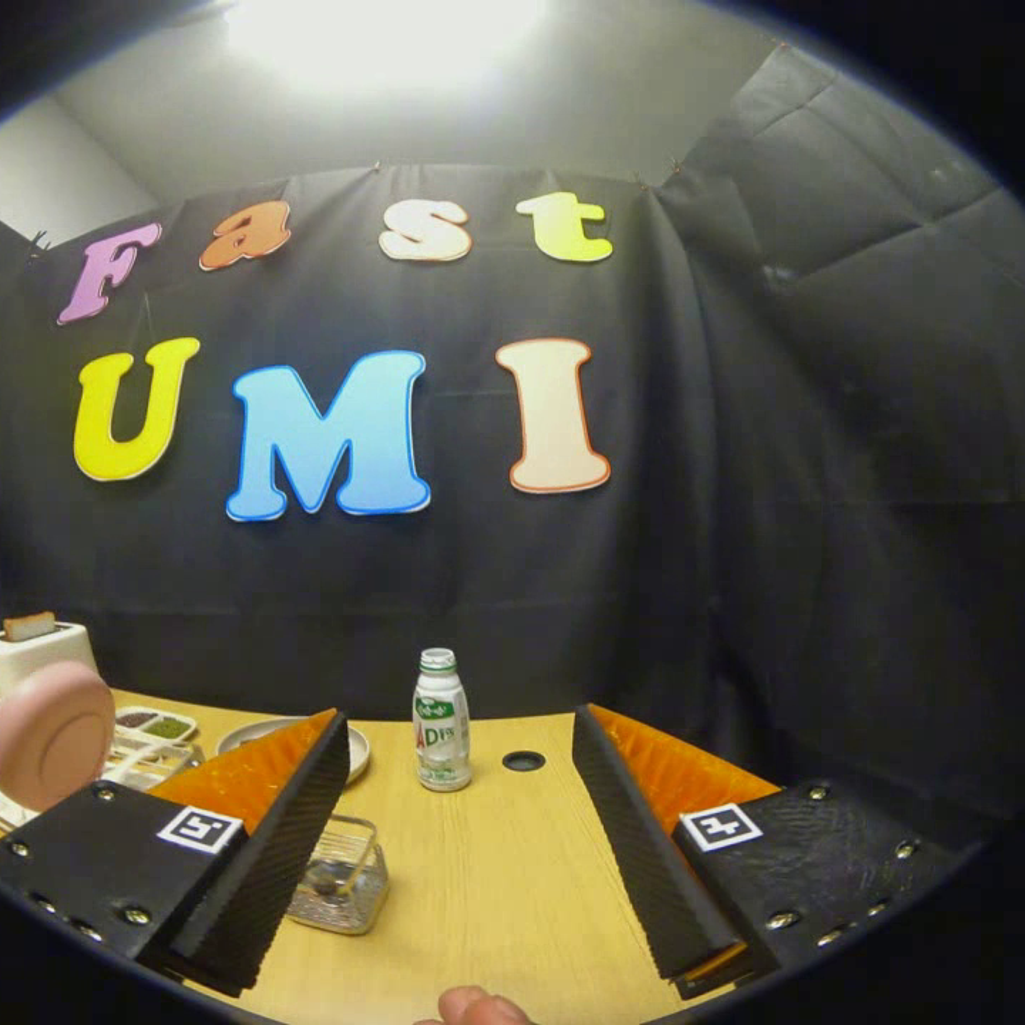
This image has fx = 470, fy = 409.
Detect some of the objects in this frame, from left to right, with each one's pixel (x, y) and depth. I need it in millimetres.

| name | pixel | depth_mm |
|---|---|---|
| yellow letter | [97, 453] | 673 |
| orange letter | [259, 229] | 712 |
| blue letter | [369, 417] | 703 |
| orange letter | [420, 229] | 728 |
| white green bottle | [440, 712] | 442 |
| yellow letter | [558, 217] | 741 |
| orange letter | [558, 456] | 713 |

